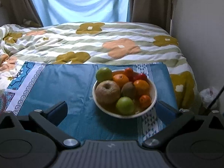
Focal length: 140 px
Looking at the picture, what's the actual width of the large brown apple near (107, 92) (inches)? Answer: 2.9 inches
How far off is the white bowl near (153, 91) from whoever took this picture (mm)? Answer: 429 millimeters
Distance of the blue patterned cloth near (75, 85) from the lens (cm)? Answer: 50.1 centimeters
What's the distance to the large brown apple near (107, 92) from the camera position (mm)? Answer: 378 millimeters
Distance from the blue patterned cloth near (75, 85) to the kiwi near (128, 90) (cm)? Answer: 20.8 centimeters
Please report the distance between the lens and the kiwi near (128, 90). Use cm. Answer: 39.6 centimeters
